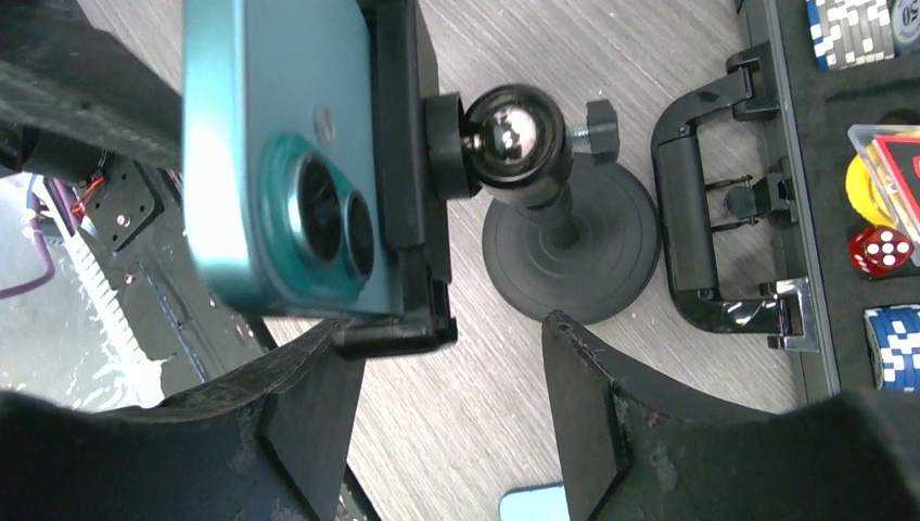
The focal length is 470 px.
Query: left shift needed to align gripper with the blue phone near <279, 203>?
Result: yep
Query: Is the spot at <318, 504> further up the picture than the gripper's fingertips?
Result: nope
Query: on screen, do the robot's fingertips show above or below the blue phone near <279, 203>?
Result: below
